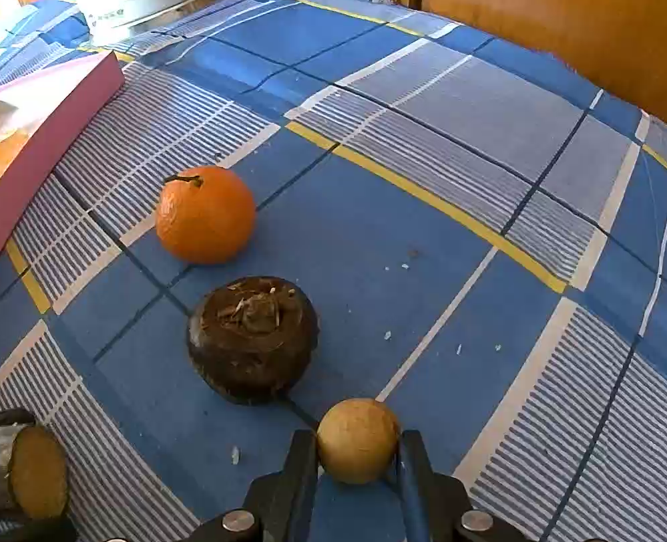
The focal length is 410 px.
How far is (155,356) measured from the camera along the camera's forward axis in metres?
0.15

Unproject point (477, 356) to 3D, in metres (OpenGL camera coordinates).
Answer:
(0.054, -0.031, -0.143)

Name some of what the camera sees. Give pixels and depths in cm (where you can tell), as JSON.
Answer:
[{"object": "small tan round fruit", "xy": [358, 439], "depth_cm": 10.7}, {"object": "pink-edged white tray", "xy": [31, 120]}, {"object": "dark brown round fruit", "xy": [253, 339], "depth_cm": 12.7}, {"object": "orange mandarin", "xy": [206, 214], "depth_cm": 14.9}]

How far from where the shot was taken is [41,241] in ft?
0.60

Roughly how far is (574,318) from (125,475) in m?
0.19

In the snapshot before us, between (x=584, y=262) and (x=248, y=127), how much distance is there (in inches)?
7.42

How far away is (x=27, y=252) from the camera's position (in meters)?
0.18

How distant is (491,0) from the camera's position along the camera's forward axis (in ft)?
0.98

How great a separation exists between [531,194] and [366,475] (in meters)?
0.16

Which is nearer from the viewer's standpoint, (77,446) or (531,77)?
(77,446)

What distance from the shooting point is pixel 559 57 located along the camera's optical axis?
0.959 ft

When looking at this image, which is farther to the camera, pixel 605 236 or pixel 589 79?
pixel 589 79

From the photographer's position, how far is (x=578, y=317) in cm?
15.0

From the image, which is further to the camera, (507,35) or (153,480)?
(507,35)

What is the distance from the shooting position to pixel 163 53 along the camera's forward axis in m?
0.28

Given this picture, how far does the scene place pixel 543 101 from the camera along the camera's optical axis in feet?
0.78

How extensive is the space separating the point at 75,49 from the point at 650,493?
1.938 feet

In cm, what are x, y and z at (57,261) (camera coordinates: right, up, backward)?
(-14.0, 1.0, -17.4)
